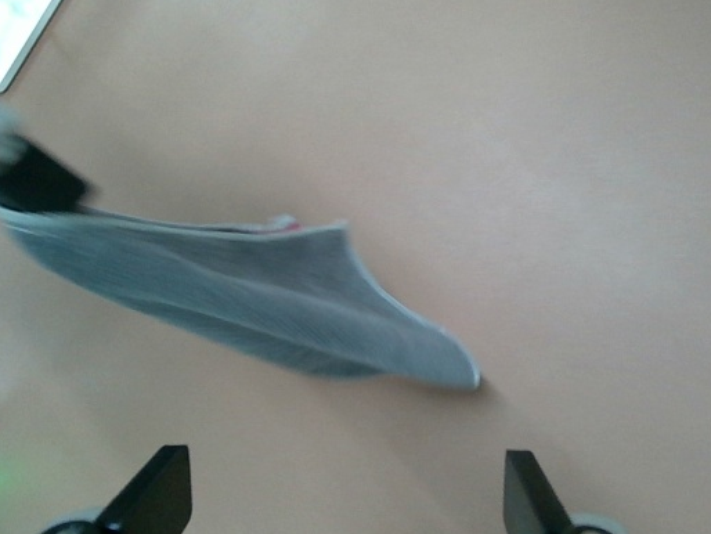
In this picture, how far from the camera is the spot at pixel [494, 103] (inches)? Use a full sentence. Relative to the camera, the spot at pixel [494, 103] sits at a depth of 17.4 inches.
I'd like to know which is nearer the camera: the spot at pixel [512, 74] or the spot at pixel [613, 486]. Use a full sentence. Of the spot at pixel [512, 74] and the spot at pixel [613, 486], nearest the camera position is the spot at pixel [613, 486].
how far away is the spot at pixel [18, 140] from the camera in this shot
I need it in inches. Use a full sentence. From the lens, the spot at pixel [18, 140] is about 13.8 inches away.
For this image, determine the depth of the spot at pixel [553, 529]. I need it in inches. Use a full sentence. The picture puts the spot at pixel [553, 529] at a depth of 4.4 inches.
What's the z-distance of the spot at pixel [628, 166] from the camera (inches)? Use a full sentence. The spot at pixel [628, 166] is at a depth of 15.6 inches.
how far the spot at pixel [628, 166] from the spot at pixel [512, 74]
I need it in inches. Use a full sentence. The segment joining the spot at pixel [628, 166] and the spot at pixel [512, 74] has a length of 4.8 inches.
Tell me the distance between the spot at pixel [18, 140] and the spot at pixel [494, 103]. I need it in inches. Use a full sentence. The real-world distance between the spot at pixel [18, 140] and the spot at pixel [494, 103] is approximately 13.7 inches.
Say how far the spot at pixel [613, 486] is from the spot at pixel [553, 529]. I need it in inches. Use a full sentence. Going straight from the spot at pixel [613, 486] to the spot at pixel [553, 529] covers 12.3 inches.
